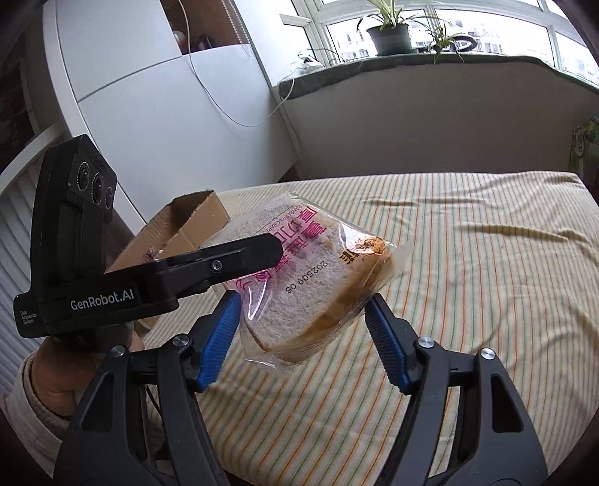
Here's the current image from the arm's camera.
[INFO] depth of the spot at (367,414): 12.1 centimeters.
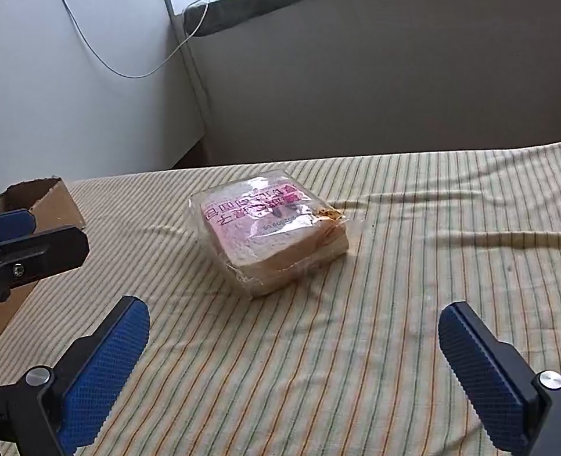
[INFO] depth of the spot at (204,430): 16.5 centimeters.
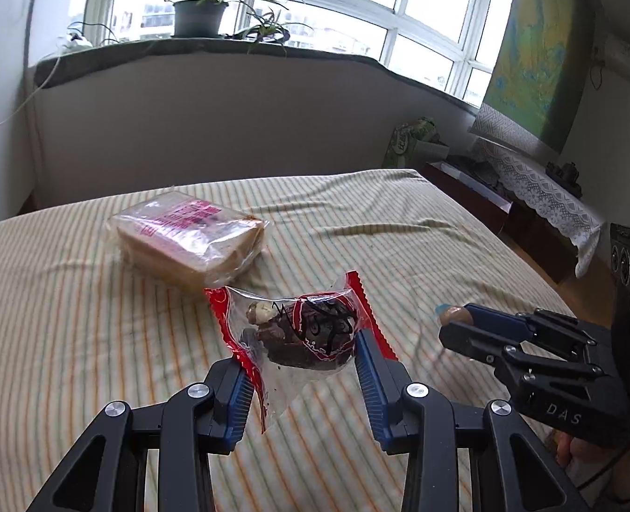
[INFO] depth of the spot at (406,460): 12.9 centimeters.
